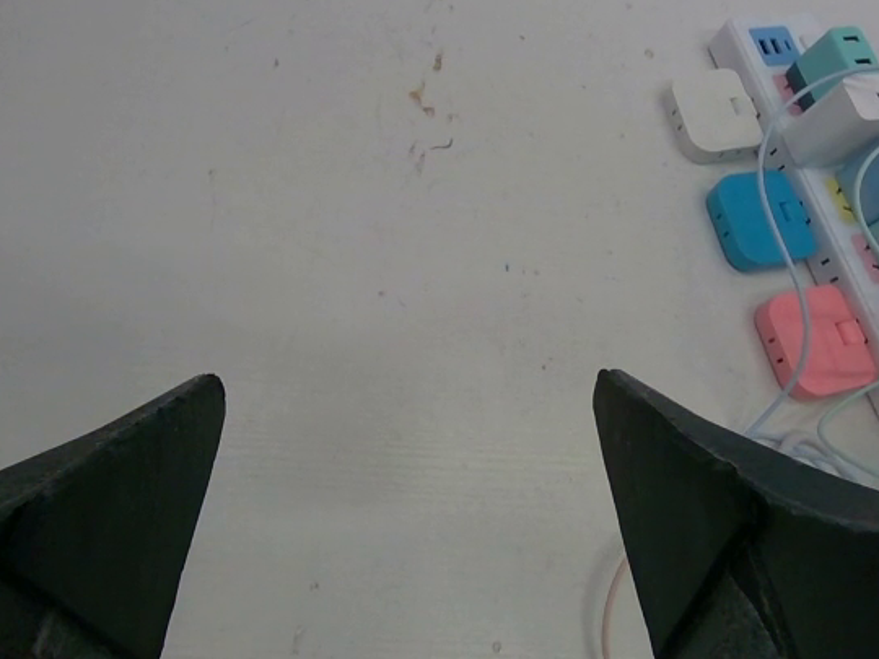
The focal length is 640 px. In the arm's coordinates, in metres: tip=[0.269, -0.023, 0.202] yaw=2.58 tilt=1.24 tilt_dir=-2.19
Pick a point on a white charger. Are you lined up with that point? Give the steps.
White charger: pixel (850, 126)
Where the gripper would land if lowered straight down: (366, 468)
Gap right in the image ≈ 0.275 m
Gap up in the image ≈ 0.193 m
Image right, in the arm's axes = (cos(yaw), sin(yaw)) = (cos(2.58), sin(2.58)) = (-0.846, 0.533)
Image up, in the arm's axes = (-sin(yaw), cos(yaw)) = (-0.533, -0.846)
Move = gap right × image right + gap up × image up = 0.275 × (-0.846, 0.533) + 0.193 × (-0.533, -0.846) = (-0.336, -0.017) m
Target = tip + move = (0.269, -0.023) + (-0.336, -0.017) = (-0.067, -0.040) m
Length of the move = √((-0.336)² + (-0.017)²) = 0.336 m
Lined up (within 0.02 m)? 0.336 ≥ 0.02, so no
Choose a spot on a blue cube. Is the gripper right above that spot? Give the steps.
Blue cube: pixel (752, 220)
Where the gripper would land if lowered straight down: (366, 468)
Gap right in the image ≈ 0.237 m
Gap up in the image ≈ 0.154 m
Image right, in the arm's axes = (cos(yaw), sin(yaw)) = (cos(2.58), sin(2.58)) = (-0.846, 0.533)
Image up, in the arm's axes = (-sin(yaw), cos(yaw)) = (-0.533, -0.846)
Move = gap right × image right + gap up × image up = 0.237 × (-0.846, 0.533) + 0.154 × (-0.533, -0.846) = (-0.283, -0.004) m
Target = tip + move = (0.269, -0.023) + (-0.283, -0.004) = (-0.014, -0.027) m
Length of the move = √((-0.283)² + (-0.004)²) = 0.283 m
Lined up (within 0.02 m)? 0.283 ≥ 0.02, so no
